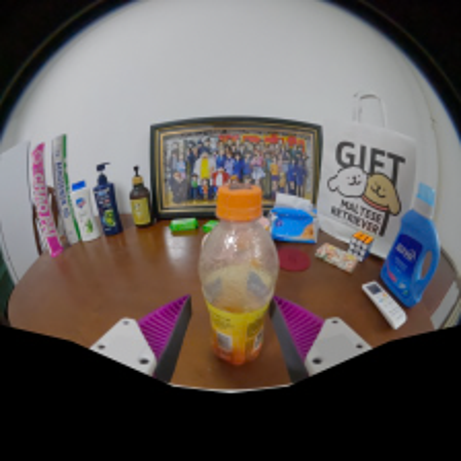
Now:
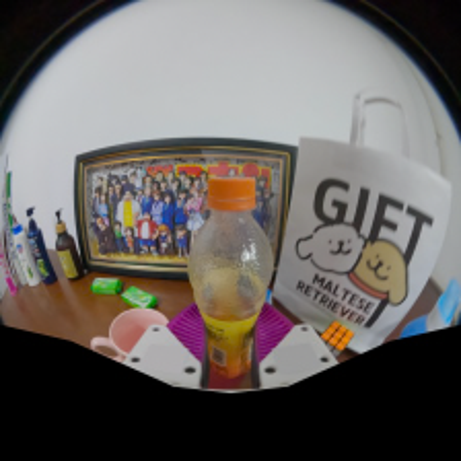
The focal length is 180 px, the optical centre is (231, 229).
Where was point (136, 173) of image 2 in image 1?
[210, 140]
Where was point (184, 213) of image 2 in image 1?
[250, 166]
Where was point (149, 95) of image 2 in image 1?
[212, 85]
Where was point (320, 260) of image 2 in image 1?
[343, 190]
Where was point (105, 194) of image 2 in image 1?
[183, 154]
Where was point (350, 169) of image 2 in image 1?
[354, 136]
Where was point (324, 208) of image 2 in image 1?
[341, 158]
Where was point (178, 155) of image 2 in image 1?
[241, 128]
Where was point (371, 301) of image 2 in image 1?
[379, 213]
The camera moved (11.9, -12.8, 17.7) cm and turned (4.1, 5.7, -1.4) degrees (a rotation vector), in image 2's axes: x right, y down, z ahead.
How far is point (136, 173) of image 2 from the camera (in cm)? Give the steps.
Match in image 1: (210, 140)
Lens distortion: too large to triangulate
Depth by eye ≈ 38.9 cm
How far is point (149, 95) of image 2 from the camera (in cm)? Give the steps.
Match in image 1: (212, 85)
Lens distortion: too large to triangulate
Depth by eye ≈ 34.8 cm
